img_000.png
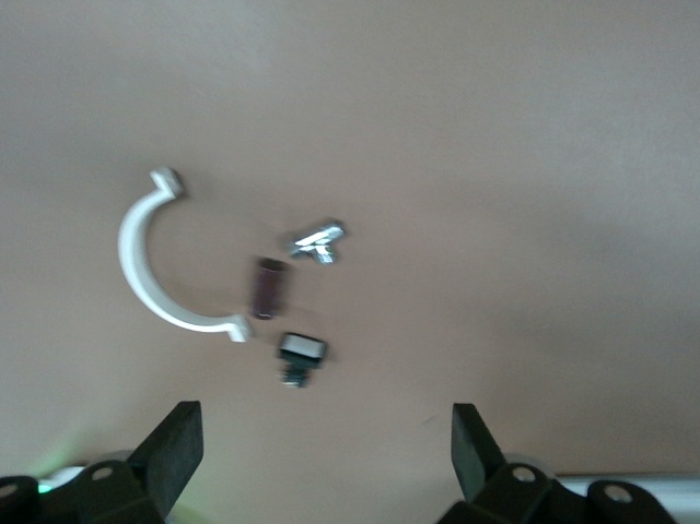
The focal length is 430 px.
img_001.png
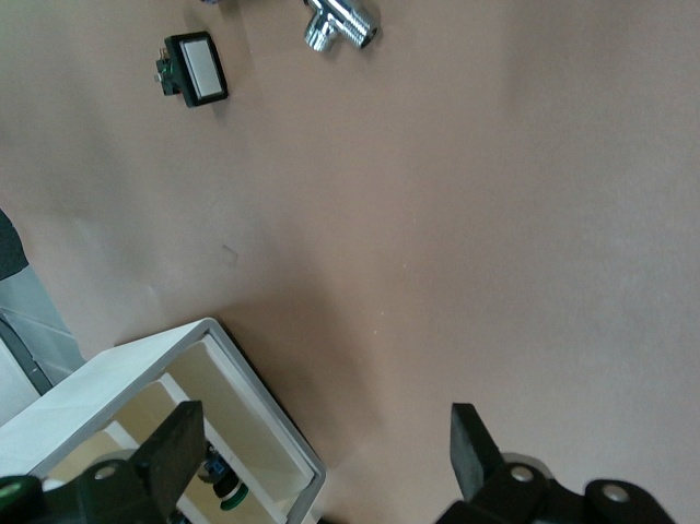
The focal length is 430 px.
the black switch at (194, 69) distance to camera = 12.6 in.
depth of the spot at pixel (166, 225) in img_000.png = 17.9 in.
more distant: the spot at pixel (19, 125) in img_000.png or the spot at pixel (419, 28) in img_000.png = The spot at pixel (19, 125) in img_000.png.
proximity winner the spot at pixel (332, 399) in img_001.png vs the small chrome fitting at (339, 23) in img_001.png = The small chrome fitting at (339, 23) in img_001.png.
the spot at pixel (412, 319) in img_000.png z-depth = 18.4 in.
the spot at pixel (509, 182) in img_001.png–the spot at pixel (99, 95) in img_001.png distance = 16.0 in.
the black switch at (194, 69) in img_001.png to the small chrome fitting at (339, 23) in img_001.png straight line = 5.0 in.
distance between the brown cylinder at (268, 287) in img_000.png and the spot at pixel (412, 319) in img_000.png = 6.3 in.
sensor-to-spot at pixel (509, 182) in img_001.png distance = 10.7 in.
